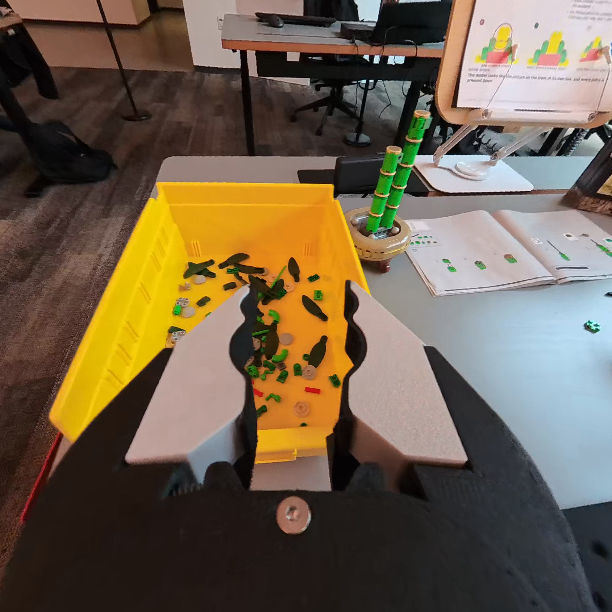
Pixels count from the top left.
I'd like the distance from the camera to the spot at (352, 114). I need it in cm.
265.3
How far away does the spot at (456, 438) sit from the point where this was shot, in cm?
6.6
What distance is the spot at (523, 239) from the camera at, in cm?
48.9
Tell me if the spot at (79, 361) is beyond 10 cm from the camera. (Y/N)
Y.
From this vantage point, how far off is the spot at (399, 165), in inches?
13.5
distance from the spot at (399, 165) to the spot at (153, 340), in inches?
13.0
